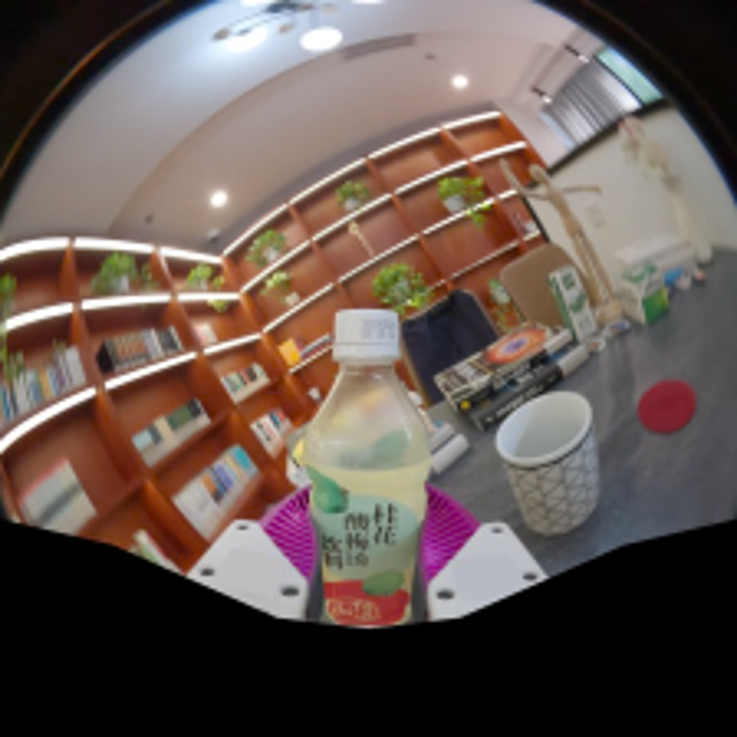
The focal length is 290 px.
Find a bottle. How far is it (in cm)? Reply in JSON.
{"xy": [363, 478], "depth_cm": 9.5}
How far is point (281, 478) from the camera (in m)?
1.734
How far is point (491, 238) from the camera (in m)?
2.196
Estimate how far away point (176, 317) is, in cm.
154.9
